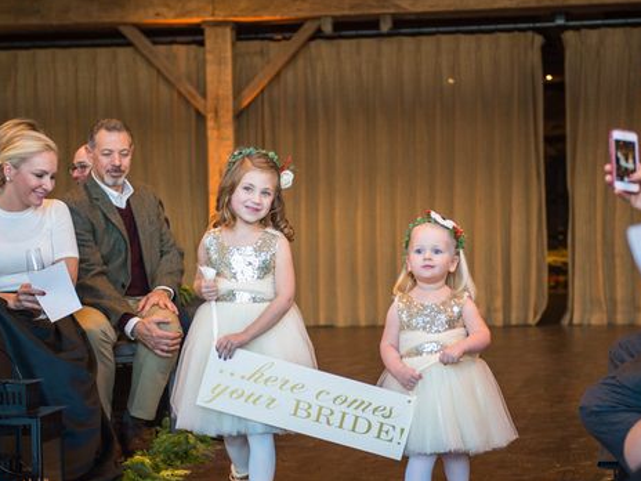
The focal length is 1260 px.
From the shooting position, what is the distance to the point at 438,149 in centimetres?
1209

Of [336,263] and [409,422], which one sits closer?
[409,422]

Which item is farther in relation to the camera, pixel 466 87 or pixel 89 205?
pixel 466 87

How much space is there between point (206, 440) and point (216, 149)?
5.67m

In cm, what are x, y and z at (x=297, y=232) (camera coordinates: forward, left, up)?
(1244, 22, 7)

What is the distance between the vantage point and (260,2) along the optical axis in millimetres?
10532

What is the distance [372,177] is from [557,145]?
2765 millimetres

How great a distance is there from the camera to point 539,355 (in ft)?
29.1

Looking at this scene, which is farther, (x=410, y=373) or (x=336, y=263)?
(x=336, y=263)

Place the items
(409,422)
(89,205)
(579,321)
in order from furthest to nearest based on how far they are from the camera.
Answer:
(579,321) → (89,205) → (409,422)

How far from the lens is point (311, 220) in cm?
1232

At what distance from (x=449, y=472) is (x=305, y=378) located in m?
0.56

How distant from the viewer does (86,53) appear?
1251 centimetres

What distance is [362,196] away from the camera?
1219 centimetres

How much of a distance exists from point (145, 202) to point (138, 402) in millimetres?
876

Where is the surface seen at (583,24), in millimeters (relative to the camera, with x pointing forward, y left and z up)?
(11635, -2426, 1994)

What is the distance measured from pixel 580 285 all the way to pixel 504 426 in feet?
27.1

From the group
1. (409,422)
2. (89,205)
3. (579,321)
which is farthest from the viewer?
(579,321)

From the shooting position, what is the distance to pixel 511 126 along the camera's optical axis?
1199cm

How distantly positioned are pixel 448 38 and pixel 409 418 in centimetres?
873

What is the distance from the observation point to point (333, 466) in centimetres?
501

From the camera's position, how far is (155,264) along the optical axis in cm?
532

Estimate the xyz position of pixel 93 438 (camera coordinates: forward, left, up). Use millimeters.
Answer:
(4208, 754, -658)
